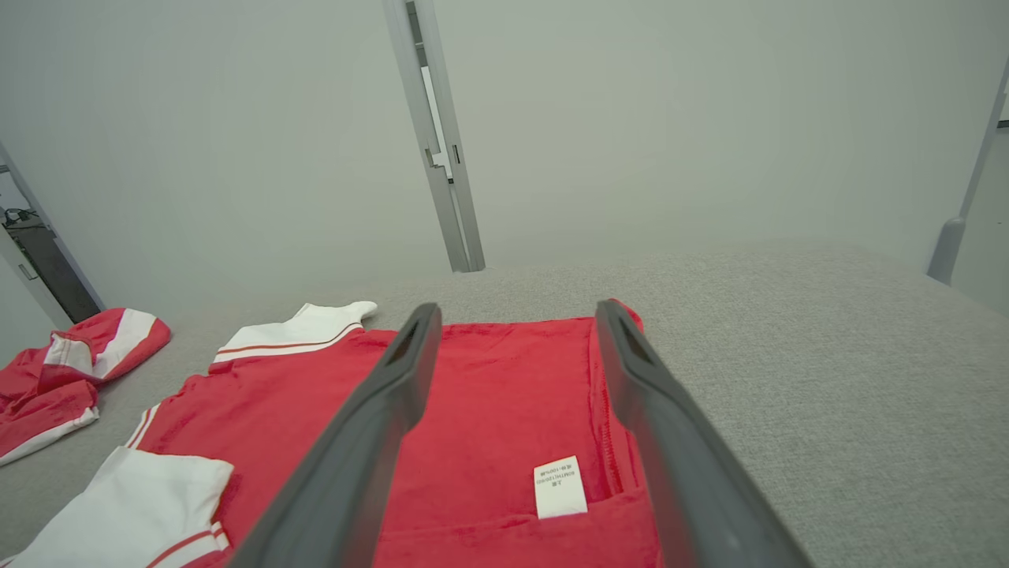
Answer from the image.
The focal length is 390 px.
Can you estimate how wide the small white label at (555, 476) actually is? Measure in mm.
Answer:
The small white label at (555, 476): about 26 millimeters.
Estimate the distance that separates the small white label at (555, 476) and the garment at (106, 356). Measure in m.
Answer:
approx 0.539 meters
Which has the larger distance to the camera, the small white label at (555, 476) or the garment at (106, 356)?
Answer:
The garment is farther.
